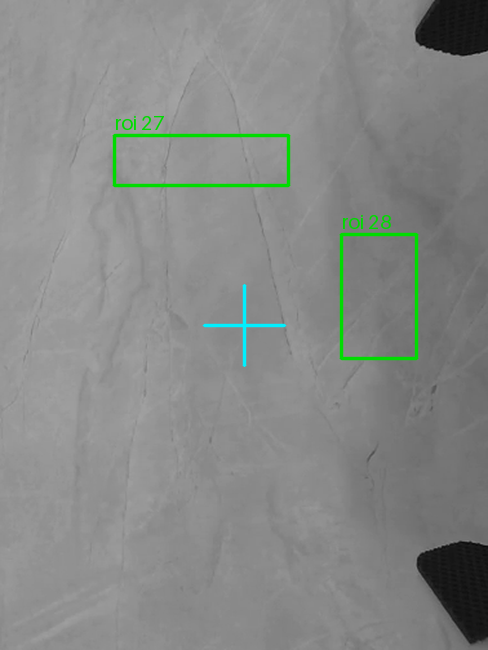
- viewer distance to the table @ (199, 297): 191 millimeters.
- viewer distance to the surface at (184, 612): 197 millimeters.
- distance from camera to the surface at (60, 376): 244 millimeters.
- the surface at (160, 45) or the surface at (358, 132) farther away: The surface at (160, 45).
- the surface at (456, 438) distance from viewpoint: 137 millimeters.
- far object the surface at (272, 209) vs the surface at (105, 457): The surface at (105, 457).
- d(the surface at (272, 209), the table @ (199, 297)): 44 millimeters.
